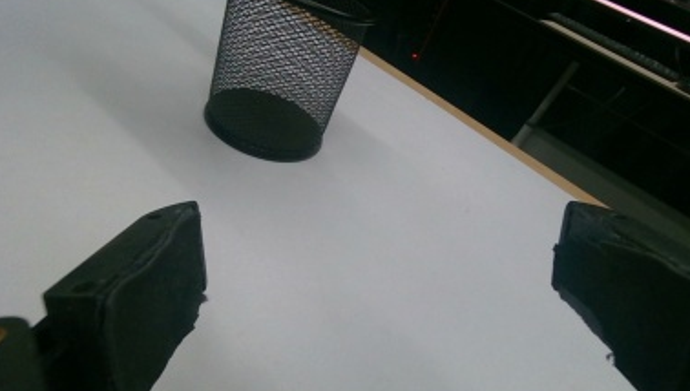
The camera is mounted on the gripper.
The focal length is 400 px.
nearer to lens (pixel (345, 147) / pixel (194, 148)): Pixel (194, 148).
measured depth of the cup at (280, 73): 0.221 m.
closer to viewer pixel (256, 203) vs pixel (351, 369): Pixel (351, 369).
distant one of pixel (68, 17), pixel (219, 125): Pixel (68, 17).
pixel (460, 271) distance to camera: 0.237 m.
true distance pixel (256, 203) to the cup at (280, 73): 0.073 m.
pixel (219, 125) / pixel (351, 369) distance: 0.165 m.
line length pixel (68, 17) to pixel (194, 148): 0.173 m.
